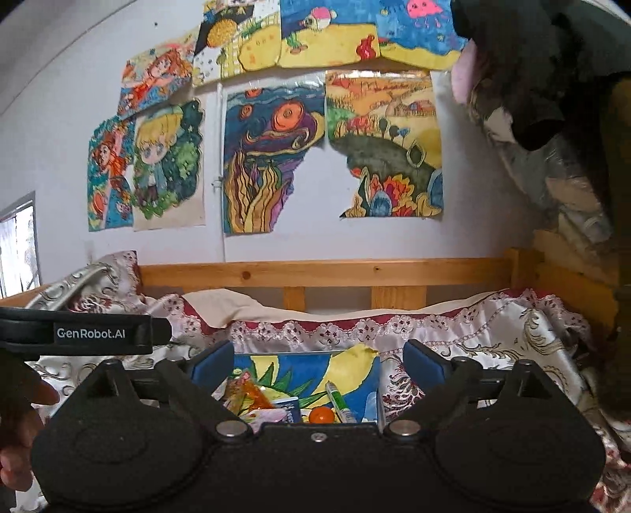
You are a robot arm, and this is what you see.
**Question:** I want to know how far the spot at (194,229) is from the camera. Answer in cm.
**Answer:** 71.2 cm

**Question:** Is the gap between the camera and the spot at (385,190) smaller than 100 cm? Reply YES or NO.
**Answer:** YES

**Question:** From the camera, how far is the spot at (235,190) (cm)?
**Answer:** 67.8 cm

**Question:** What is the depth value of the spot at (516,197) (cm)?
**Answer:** 57.4 cm

